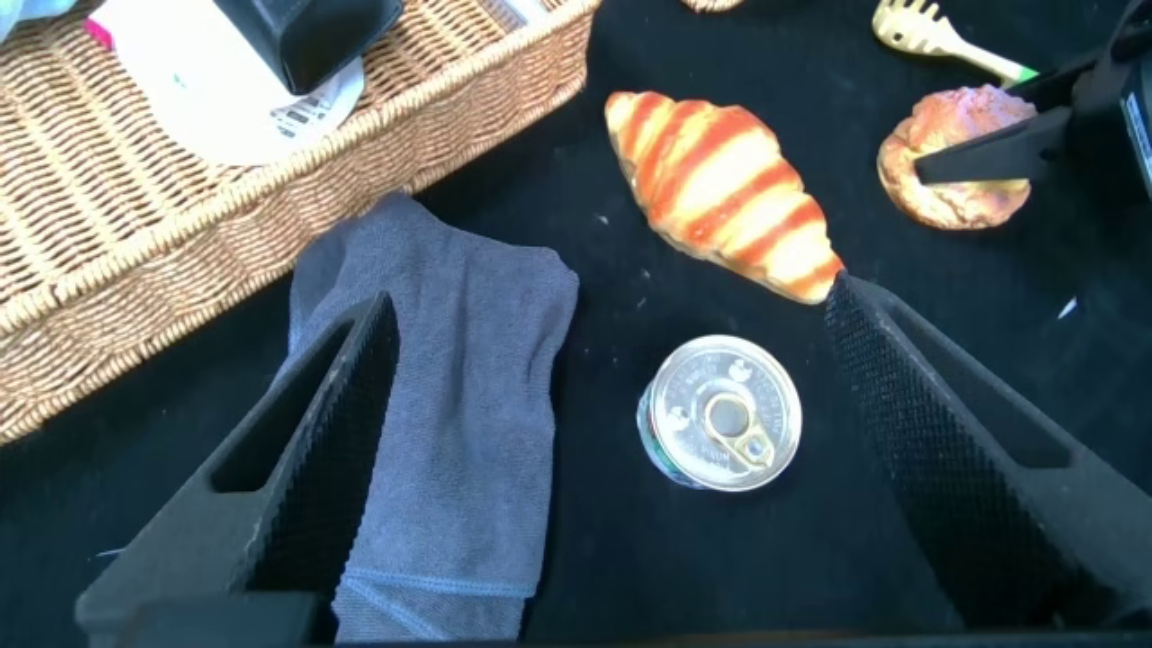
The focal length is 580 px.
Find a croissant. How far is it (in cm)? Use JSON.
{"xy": [729, 207], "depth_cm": 28.2}
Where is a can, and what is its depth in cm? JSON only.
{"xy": [717, 413], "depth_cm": 24.7}
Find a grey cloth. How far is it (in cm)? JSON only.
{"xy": [441, 569], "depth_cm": 23.4}
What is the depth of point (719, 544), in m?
0.262
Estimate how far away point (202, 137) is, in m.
0.283
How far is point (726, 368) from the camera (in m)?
0.254
